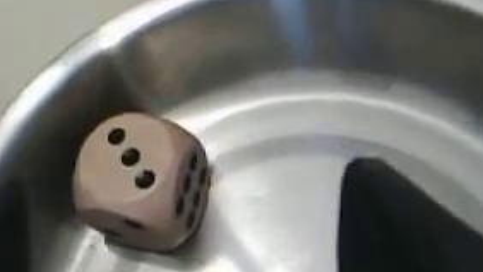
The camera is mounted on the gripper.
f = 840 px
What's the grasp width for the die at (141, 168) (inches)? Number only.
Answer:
1.6
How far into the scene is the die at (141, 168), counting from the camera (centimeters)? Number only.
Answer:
22.3
